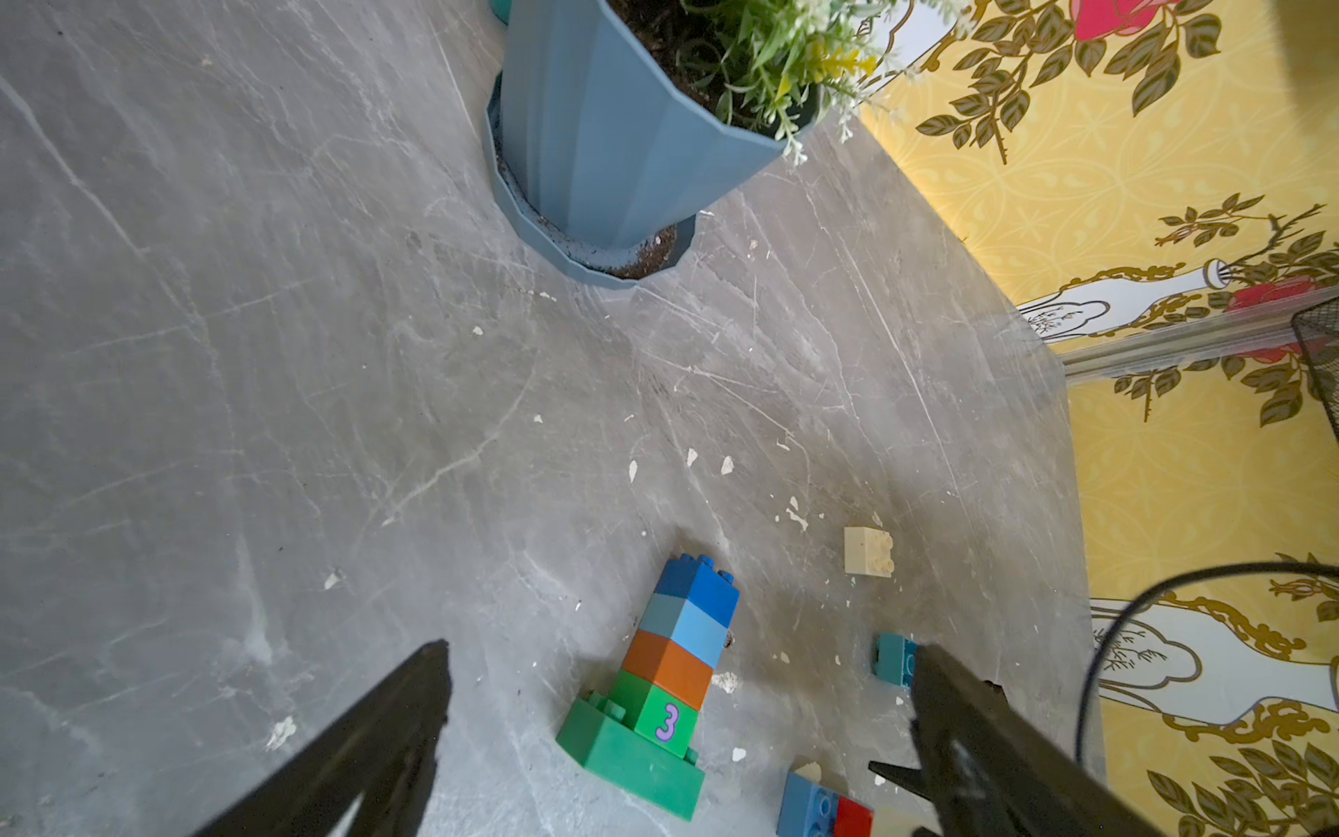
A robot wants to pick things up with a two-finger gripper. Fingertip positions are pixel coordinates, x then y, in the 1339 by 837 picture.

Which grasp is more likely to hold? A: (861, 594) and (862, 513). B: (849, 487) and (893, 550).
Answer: A

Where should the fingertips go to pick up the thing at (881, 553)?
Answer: [[836, 521], [883, 582]]

